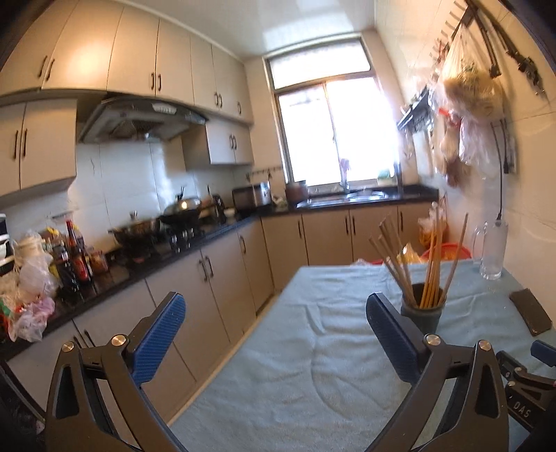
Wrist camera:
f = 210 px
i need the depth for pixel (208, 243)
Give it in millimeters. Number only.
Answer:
1170
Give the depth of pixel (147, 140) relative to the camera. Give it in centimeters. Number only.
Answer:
129.4
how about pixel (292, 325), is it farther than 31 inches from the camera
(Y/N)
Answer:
N
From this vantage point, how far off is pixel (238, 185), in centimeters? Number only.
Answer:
236.3
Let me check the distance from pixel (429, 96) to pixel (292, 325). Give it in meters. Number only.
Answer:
1.080
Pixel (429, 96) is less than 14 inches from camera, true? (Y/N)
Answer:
N
